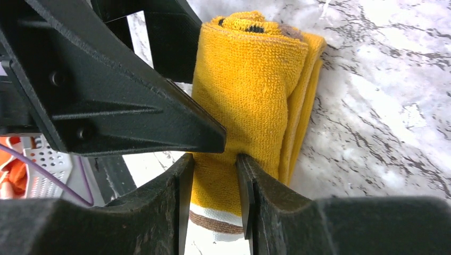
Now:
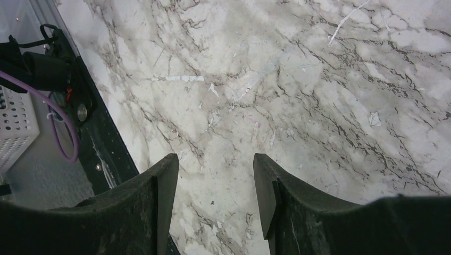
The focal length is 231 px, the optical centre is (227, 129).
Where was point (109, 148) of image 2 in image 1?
[120, 179]
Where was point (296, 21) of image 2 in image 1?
out of view
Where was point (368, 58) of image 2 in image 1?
[385, 21]
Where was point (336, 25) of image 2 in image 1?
out of view
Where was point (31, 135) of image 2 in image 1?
[65, 170]
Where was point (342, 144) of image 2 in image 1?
[365, 160]
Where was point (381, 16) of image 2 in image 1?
out of view
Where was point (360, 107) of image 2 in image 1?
[384, 100]
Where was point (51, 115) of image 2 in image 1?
hidden
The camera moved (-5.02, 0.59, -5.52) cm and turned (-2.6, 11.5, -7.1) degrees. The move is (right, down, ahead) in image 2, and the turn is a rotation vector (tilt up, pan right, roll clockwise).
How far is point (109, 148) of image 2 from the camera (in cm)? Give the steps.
In image 1: (120, 179)
Lens distortion: small
Corrected for the turn = (120, 179) rotated by (2.6, -11.5, 7.1) degrees = (53, 156)
Shift in x = 53 − 109 = -56 px
Pixels from centre = 53 − 227 = -174 px
Depth = (focal length × move right − pixels from centre × move ahead) ÷ shift = (231 × (-5.02) − (-174) × (-5.52)) ÷ (-56) = (-1159.62 − 960.48) ÷ (-56) = -2120.1 ÷ (-56) = 37.9 cm
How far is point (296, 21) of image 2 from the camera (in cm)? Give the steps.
In image 1: out of view, so can't triangulate
Estimated depth ≈ 20.7 cm
